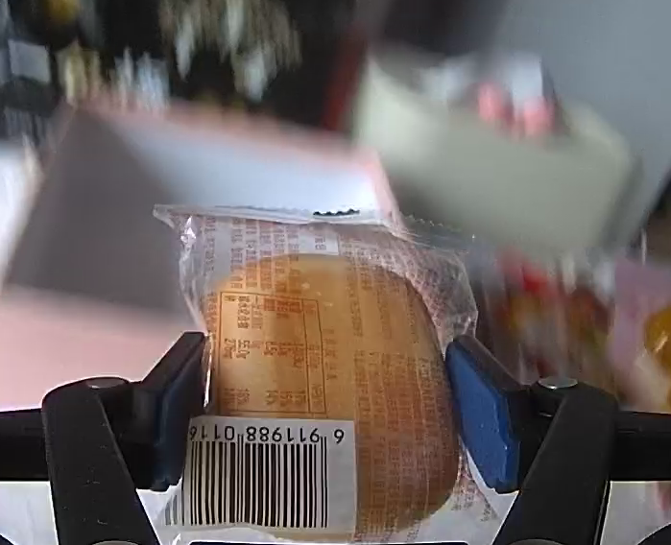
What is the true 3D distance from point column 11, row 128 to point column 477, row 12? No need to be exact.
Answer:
0.89 m
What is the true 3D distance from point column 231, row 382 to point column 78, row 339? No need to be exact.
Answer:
0.16 m
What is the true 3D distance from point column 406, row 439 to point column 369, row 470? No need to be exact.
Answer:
0.01 m
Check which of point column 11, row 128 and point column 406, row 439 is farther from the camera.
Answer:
point column 11, row 128
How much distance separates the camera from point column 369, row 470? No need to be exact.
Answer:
0.12 m
